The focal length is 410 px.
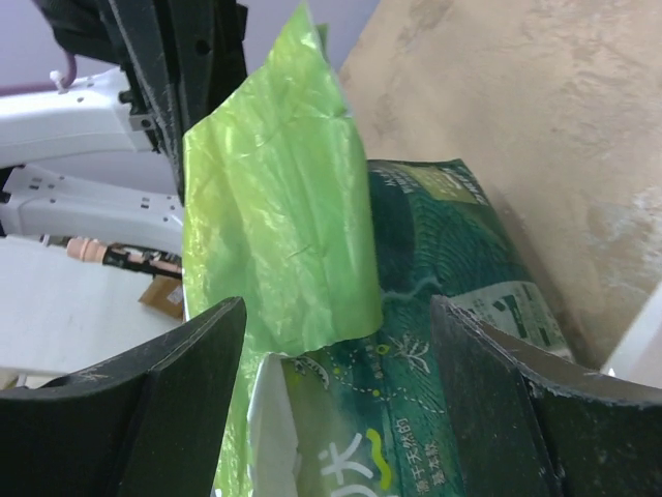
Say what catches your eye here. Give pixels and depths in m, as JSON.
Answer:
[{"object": "bag", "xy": [310, 238], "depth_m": 0.161}]

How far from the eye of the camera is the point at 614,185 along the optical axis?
252mm

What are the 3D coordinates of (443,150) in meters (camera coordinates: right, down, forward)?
(0.101, -0.101, 0.395)

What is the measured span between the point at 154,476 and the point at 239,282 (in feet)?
0.328

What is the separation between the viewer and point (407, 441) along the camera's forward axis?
0.165 meters

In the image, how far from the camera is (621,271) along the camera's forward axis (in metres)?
0.237

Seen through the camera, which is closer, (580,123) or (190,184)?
(190,184)

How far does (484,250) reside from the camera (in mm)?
211

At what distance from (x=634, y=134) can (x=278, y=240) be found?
9.21 inches

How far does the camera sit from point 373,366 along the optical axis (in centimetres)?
17.7

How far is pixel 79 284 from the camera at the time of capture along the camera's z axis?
2371 millimetres

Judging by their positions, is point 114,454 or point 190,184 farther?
point 190,184

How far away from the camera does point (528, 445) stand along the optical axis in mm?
71

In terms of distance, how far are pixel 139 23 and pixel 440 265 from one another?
0.194m

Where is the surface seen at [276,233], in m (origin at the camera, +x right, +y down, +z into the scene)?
(-0.026, -0.009, 0.167)

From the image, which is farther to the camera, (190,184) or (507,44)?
(507,44)

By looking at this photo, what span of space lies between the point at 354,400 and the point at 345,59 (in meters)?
0.594

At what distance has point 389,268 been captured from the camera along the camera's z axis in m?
0.198
